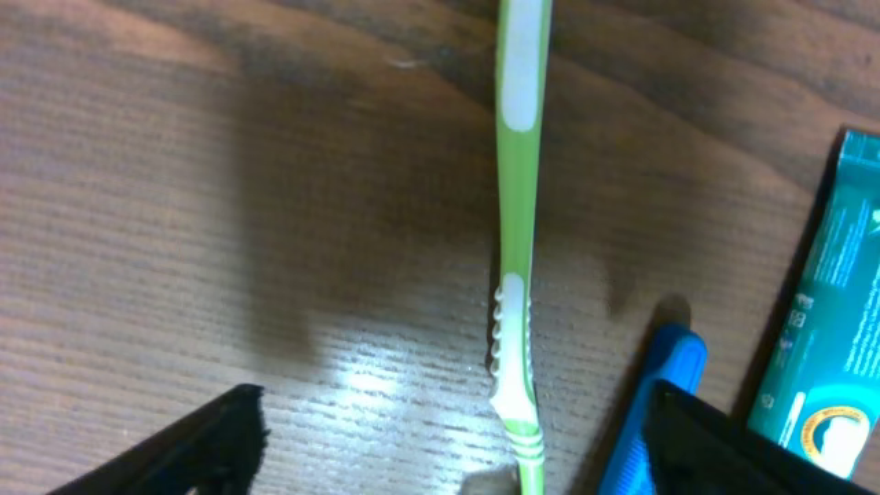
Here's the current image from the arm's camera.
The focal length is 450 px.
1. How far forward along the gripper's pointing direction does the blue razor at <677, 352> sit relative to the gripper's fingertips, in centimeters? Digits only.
1.4
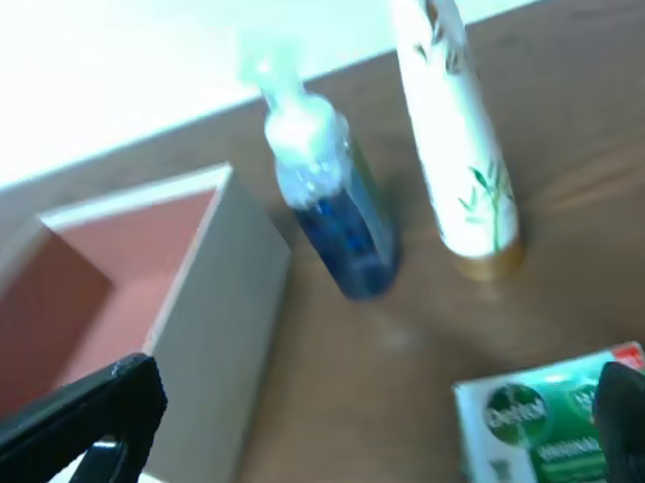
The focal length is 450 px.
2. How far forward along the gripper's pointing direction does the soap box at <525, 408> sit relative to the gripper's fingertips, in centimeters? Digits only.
7.8
